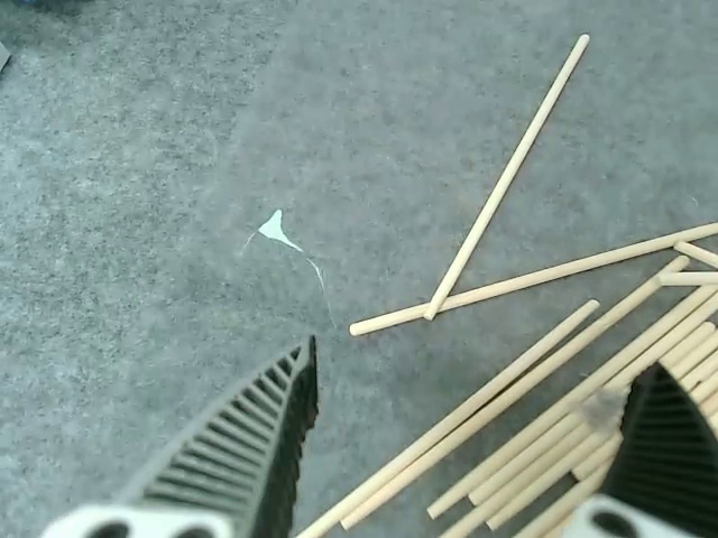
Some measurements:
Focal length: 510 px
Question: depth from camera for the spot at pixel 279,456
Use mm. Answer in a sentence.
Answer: The camera is separated from the spot at pixel 279,456 by 93 mm.

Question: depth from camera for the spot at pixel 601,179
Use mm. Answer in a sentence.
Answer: The camera is separated from the spot at pixel 601,179 by 224 mm.

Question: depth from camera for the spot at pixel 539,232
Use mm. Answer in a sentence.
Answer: The camera is separated from the spot at pixel 539,232 by 218 mm.

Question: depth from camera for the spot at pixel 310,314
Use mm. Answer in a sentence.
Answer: The camera is separated from the spot at pixel 310,314 by 207 mm.

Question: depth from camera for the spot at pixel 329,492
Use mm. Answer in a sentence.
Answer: The camera is separated from the spot at pixel 329,492 by 193 mm.

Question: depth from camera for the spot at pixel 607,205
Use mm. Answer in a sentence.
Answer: The camera is separated from the spot at pixel 607,205 by 222 mm.

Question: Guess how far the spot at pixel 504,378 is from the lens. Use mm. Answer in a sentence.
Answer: The estimated depth of the spot at pixel 504,378 from the camera is 203 mm.

